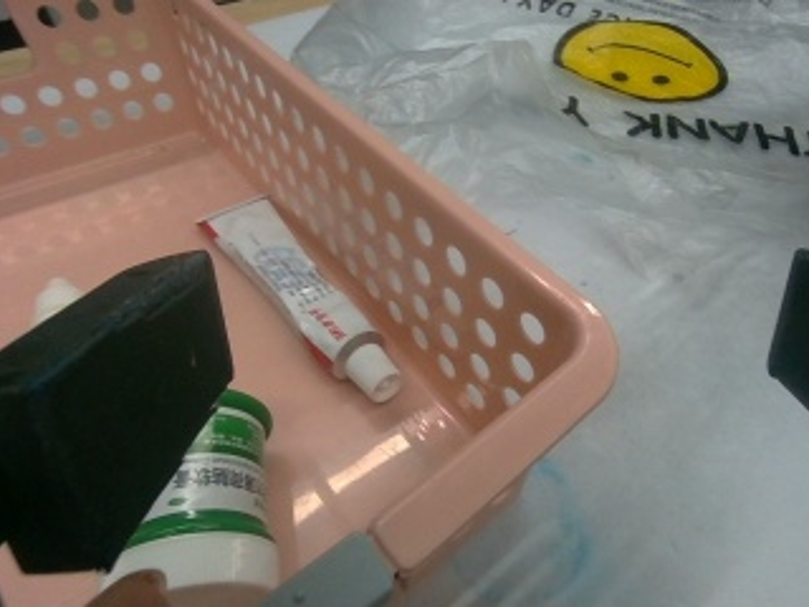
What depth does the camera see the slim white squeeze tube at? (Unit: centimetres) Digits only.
21

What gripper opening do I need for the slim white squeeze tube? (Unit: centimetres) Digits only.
2

